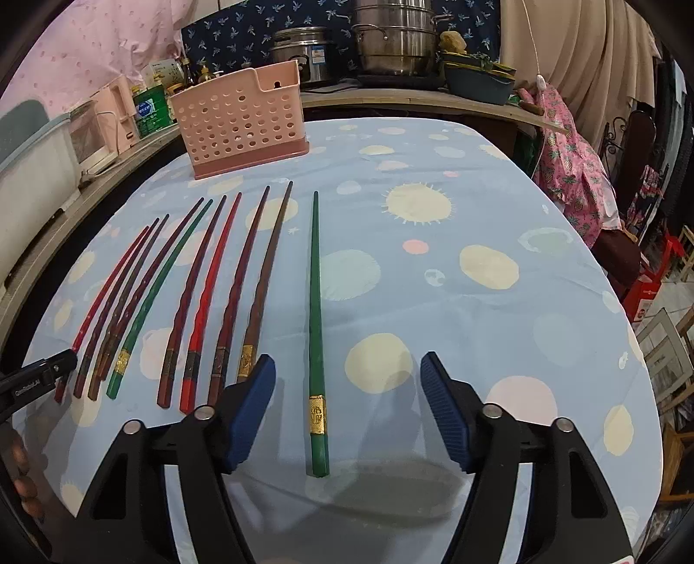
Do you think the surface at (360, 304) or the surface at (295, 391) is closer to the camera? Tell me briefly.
It's the surface at (295, 391).

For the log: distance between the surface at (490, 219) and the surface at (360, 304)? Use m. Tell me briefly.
Somewhere around 0.147 m.

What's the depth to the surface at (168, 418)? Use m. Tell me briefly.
The depth is 0.118 m.

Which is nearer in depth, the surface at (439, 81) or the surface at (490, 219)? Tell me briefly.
The closer one is the surface at (490, 219).

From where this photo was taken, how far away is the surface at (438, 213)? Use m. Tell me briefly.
That's 0.218 m.

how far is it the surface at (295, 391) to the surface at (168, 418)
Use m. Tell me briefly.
Close to 0.083 m.

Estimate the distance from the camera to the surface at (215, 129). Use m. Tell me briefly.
The depth is 0.290 m.

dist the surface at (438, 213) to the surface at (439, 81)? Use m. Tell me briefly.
Best guess: 0.754 m.

